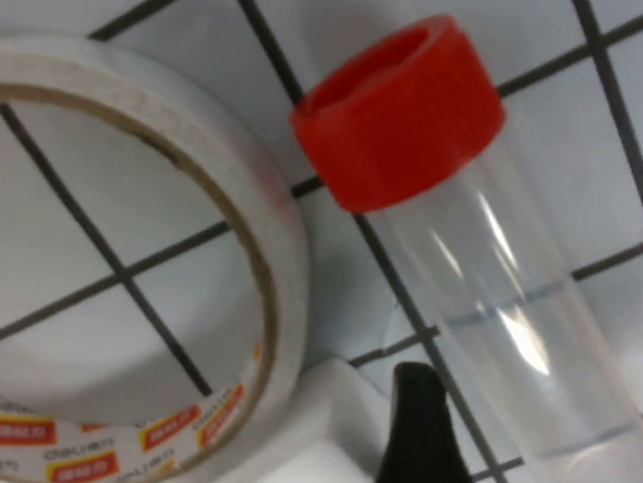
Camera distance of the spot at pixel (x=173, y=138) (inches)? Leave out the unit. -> 3.7
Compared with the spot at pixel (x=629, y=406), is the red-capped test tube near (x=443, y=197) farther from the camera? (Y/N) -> N
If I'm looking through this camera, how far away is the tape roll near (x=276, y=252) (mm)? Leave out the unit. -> 104
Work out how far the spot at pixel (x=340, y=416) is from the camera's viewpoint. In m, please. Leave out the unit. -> 0.113
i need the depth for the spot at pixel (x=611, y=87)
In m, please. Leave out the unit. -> 0.115
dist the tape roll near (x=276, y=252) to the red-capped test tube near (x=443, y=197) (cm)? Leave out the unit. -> 3.1
